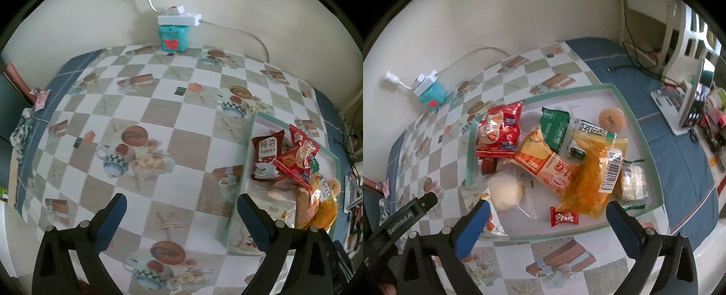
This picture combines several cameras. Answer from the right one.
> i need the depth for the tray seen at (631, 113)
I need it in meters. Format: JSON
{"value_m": 0.193}
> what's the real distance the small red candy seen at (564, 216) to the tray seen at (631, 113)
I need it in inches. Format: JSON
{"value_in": 7.6}
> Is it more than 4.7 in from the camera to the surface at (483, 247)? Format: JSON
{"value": true}
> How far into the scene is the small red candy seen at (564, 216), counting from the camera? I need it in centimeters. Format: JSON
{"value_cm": 17.4}
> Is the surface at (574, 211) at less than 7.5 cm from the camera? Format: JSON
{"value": false}
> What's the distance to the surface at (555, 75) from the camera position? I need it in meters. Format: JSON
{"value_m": 0.289}
